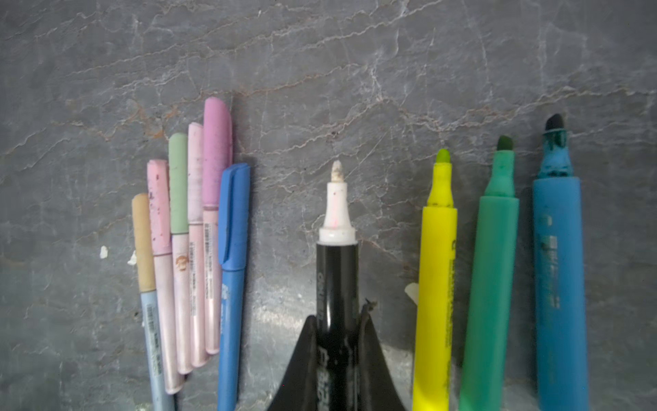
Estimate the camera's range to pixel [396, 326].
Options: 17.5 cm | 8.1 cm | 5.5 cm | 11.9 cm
11.9 cm
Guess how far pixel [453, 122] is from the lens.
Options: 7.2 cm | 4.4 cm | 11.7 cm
11.7 cm
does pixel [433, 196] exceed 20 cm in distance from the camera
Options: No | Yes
No
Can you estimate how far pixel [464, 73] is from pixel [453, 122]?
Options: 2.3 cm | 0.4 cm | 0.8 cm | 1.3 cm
2.3 cm
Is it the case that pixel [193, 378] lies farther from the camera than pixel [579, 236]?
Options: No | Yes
Yes
